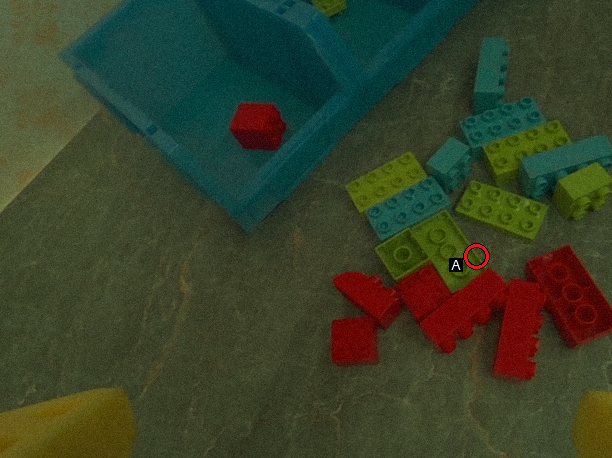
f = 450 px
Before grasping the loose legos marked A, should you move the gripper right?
yep
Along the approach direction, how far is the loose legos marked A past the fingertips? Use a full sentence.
Ignoring sideways offset, the loose legos marked A is ahead of the fingertips along the approach axis by 22.7 centimeters.
